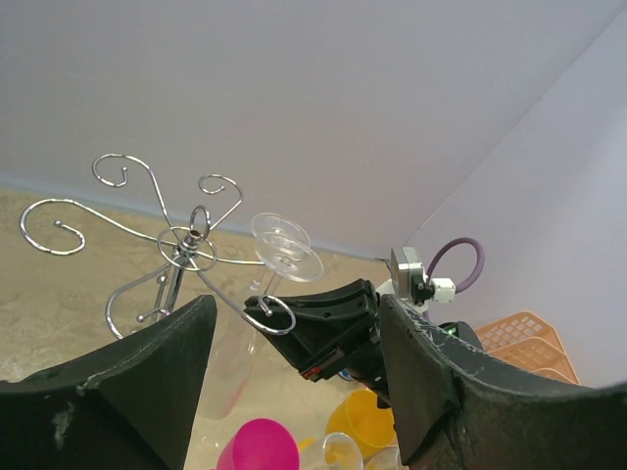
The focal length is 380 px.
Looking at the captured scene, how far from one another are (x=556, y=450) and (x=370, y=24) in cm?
77.4

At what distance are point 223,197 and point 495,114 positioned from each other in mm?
693

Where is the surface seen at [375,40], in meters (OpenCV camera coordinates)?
(0.109, -0.376, 0.719)

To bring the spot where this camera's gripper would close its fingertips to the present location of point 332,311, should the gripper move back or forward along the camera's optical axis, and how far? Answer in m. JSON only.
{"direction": "forward", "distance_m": 0.209}

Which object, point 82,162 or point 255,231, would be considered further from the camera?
point 82,162

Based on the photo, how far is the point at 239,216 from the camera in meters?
0.933

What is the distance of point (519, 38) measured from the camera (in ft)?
2.649

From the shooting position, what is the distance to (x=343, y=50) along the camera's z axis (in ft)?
2.345

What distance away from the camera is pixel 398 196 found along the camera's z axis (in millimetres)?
1052

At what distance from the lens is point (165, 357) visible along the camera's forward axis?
0.096 metres

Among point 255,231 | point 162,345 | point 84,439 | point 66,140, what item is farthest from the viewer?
point 66,140

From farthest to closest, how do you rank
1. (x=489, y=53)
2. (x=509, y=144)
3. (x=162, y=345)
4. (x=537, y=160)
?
1. (x=509, y=144)
2. (x=537, y=160)
3. (x=489, y=53)
4. (x=162, y=345)

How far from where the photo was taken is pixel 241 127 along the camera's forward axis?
76.7cm

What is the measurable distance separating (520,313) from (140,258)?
803 millimetres

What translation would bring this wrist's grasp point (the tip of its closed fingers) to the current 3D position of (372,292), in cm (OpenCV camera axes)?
(6.3, 2.9, 23.4)

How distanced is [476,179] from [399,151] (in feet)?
0.891

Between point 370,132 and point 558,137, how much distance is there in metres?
0.450

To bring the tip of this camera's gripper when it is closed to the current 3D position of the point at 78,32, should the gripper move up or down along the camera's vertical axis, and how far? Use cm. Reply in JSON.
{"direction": "up", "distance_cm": 33.9}

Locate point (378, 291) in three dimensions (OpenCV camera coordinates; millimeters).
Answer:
(63, 55, 397)

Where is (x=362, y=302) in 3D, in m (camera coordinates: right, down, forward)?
(0.041, 0.059, 0.353)

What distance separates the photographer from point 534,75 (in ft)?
2.919

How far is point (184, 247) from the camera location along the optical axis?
1.141 feet

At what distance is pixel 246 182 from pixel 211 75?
252 millimetres

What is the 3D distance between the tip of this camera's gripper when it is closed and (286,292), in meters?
0.739

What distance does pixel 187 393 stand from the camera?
0.114 meters

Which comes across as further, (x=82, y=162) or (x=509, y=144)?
(x=509, y=144)
